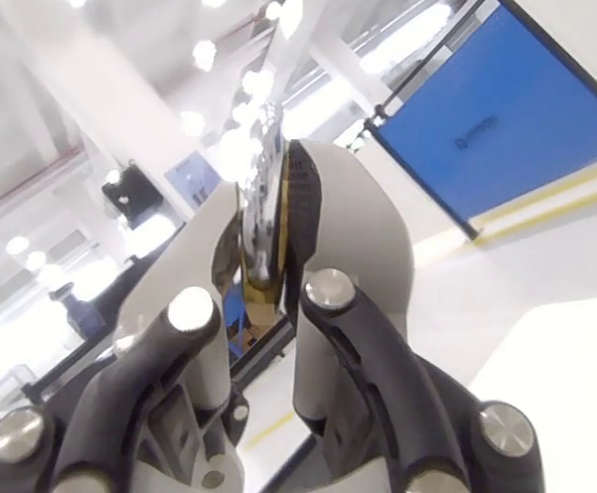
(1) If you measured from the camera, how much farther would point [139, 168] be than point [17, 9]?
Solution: About 3 feet.
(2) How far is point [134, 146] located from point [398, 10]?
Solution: About 15 feet.
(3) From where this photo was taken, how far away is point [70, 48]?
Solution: About 11 feet.
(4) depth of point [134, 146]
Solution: About 12 feet.
